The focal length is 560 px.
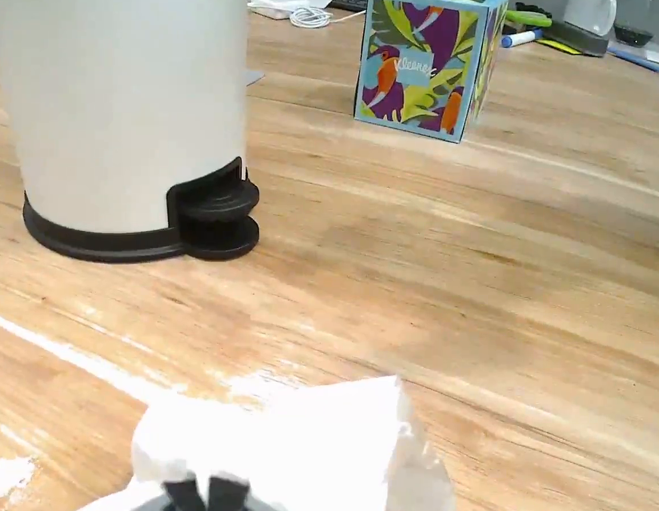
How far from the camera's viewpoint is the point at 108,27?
0.293 meters

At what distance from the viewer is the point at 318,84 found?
2.341 feet

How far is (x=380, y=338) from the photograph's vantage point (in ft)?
1.088

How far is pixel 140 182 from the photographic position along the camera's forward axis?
0.347 metres

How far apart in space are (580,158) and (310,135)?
26.8 centimetres

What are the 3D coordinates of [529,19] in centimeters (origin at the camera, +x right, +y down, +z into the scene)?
(34.7, -40.5, 101.7)

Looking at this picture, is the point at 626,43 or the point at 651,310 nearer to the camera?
the point at 651,310

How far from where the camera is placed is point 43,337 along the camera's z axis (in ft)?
0.973

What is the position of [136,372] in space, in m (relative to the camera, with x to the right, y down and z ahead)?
(-0.101, 0.061, 0.283)

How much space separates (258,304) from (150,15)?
6.89 inches

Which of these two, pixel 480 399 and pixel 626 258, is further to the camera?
pixel 626 258

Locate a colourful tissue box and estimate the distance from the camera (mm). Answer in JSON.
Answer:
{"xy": [428, 61], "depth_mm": 560}

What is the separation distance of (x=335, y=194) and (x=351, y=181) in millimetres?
30

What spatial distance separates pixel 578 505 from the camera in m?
0.251

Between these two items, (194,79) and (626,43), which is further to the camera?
(626,43)

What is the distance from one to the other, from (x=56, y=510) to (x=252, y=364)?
12.9 centimetres

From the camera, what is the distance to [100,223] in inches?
13.97

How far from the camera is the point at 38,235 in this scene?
1.227 ft
